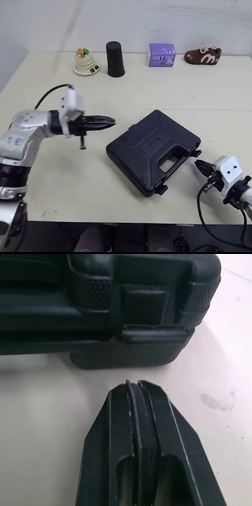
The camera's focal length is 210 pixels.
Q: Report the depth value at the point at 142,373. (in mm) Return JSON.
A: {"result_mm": 125}
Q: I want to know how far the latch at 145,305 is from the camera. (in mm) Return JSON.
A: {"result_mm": 76}
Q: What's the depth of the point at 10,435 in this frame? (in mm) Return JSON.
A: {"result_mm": 90}
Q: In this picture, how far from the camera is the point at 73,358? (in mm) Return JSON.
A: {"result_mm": 104}
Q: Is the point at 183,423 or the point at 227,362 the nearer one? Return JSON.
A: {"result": "point at 183,423"}
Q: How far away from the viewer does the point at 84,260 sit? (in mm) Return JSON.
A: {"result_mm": 63}
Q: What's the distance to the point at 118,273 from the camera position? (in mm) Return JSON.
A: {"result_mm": 68}
